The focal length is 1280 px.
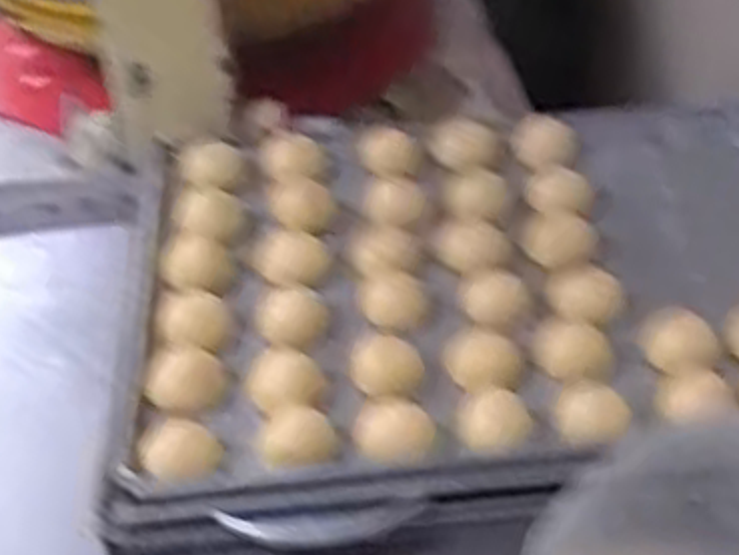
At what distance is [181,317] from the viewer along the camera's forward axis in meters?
0.775

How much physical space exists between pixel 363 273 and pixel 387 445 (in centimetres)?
14.5

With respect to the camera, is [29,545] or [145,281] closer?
[29,545]

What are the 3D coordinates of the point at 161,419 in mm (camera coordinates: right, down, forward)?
(-112, 78, 709)

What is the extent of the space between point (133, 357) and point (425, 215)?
0.684 feet

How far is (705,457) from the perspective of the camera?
62.6 centimetres

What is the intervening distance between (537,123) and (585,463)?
0.321 meters

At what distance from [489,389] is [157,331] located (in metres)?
0.207

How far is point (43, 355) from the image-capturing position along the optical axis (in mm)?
843

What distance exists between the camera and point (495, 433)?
0.691m

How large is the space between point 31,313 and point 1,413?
100 mm

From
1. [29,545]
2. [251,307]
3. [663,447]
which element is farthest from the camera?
[251,307]

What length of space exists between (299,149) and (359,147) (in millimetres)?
41

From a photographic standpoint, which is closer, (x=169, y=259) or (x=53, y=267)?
(x=169, y=259)

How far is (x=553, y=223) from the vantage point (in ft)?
2.711

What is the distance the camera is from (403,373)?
2.372ft

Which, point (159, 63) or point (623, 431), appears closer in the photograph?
point (623, 431)

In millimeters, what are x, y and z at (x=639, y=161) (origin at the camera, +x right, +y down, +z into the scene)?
(193, -83, 902)

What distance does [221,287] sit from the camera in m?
0.799

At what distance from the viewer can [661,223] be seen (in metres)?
0.847

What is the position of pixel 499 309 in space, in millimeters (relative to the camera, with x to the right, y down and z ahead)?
(77, 19, 750)

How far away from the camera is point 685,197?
88.0 cm

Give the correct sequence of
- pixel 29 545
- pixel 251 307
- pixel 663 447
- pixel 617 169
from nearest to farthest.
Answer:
pixel 663 447
pixel 29 545
pixel 251 307
pixel 617 169
